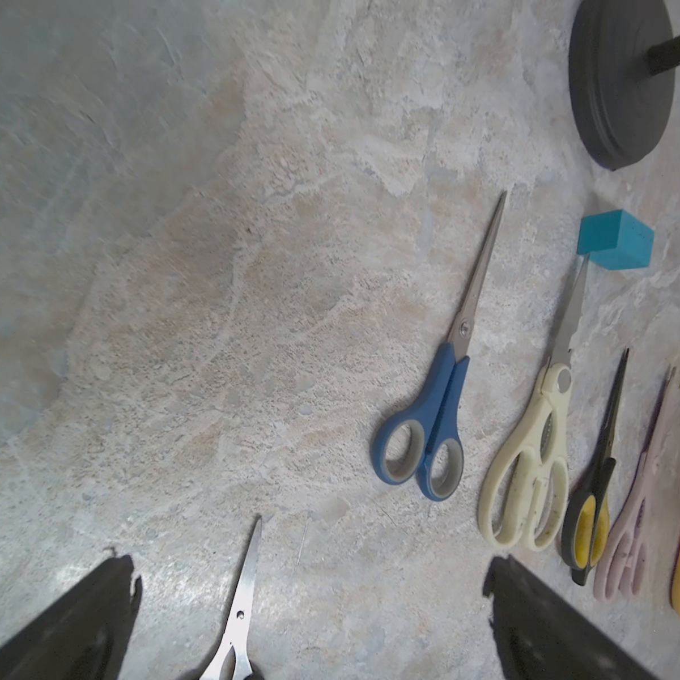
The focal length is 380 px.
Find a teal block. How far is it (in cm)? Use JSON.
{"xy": [613, 239], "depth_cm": 24.9}
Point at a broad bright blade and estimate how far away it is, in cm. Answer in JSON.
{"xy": [572, 315], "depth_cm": 26.1}
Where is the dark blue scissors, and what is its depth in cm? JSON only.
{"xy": [428, 416], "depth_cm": 20.1}
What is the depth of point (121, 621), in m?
0.087
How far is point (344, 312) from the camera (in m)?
0.181
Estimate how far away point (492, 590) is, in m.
0.091
